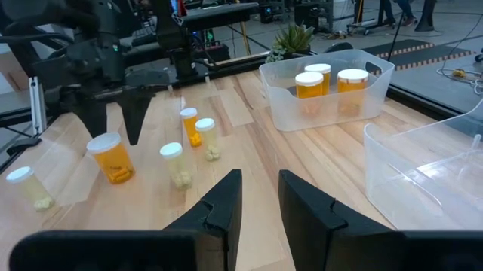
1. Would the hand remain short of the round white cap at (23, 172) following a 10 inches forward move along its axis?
nope
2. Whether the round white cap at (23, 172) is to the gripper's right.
nope
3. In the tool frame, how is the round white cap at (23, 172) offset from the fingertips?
left 11.1 inches; down 3.7 inches; forward 6.6 inches
